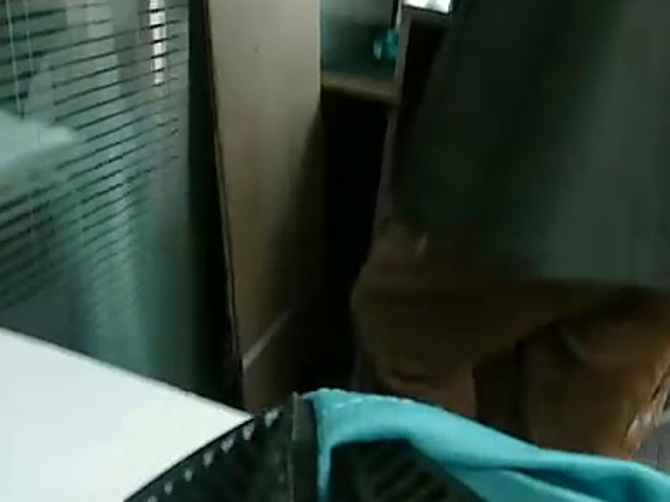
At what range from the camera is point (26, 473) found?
0.583m

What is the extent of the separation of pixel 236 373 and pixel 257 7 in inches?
30.57

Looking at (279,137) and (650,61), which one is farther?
(279,137)

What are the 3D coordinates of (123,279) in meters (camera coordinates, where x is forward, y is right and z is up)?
(1.360, -0.364, -0.050)

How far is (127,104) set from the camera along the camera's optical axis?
49.47 inches

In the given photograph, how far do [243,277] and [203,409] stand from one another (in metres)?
1.006

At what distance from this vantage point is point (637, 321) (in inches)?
35.44

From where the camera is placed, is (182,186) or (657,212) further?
(182,186)

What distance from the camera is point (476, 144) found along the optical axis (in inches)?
30.03

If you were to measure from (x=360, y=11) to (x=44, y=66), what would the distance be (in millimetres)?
966

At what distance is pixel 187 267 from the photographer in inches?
59.53

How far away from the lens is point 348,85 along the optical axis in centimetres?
175.1

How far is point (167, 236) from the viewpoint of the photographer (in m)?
1.433

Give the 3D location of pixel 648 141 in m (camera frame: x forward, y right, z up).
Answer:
(0.716, 0.286, 0.100)

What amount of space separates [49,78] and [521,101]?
69.4 centimetres

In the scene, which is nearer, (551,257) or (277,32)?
(551,257)

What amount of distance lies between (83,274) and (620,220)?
2.832 ft

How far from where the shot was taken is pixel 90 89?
1185mm

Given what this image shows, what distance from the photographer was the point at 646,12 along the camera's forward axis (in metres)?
0.666

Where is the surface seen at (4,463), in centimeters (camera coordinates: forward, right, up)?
(59.0, -25.0, -16.1)

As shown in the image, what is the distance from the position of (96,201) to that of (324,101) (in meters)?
0.702
